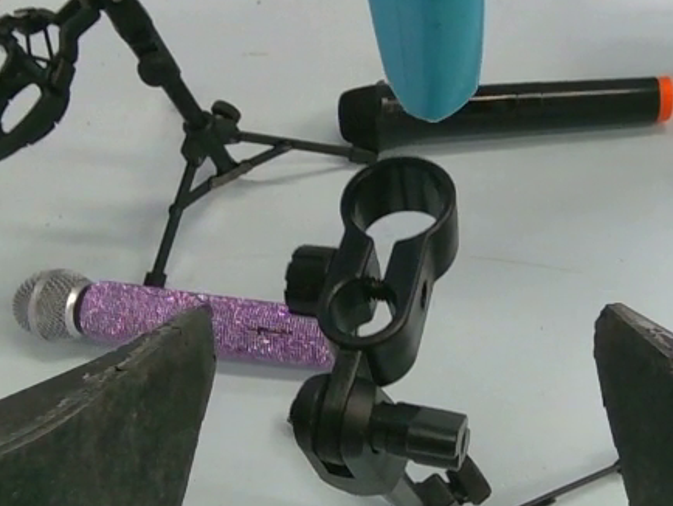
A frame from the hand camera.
I need to center on the purple glitter microphone. Shift left or right?

left

How far should the end effector advance along its axis to be level with the tripod leg near (189, 194)?

about 25.0cm

How far should you strafe to line up with the tripod leg near (189, 194)?

left 15.7cm

Tell me the sideways offset of the black mic near (596, 103) relative to the end effector.

right 13.5cm

